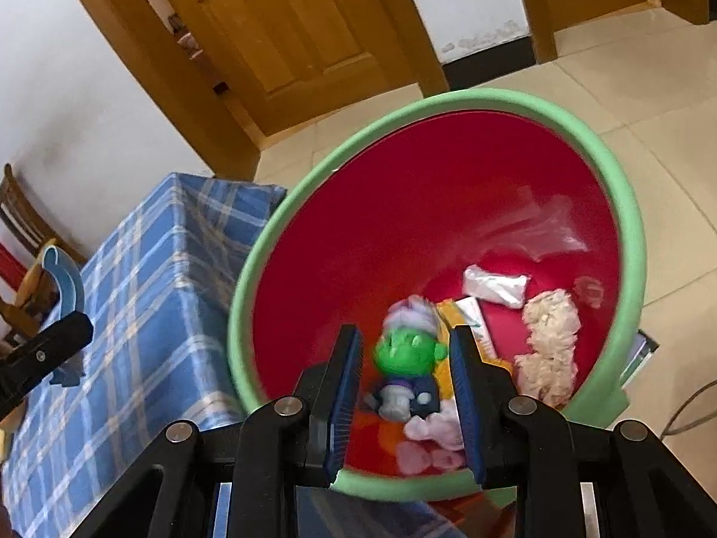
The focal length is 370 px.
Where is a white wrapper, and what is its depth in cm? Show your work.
Position in the image: (498, 289)
Edge pixels: (463, 280), (524, 292)
Size in the image = sqrt((524 - 463)^2 + (292 - 280)^2) = 62 px
Real size ≈ 6.9 cm
Depth = focal length * real size / size in the image = 370 * 6.9 / 62 = 41.2 cm
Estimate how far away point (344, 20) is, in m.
1.217
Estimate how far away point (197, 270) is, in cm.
25.8
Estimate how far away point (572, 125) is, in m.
0.172
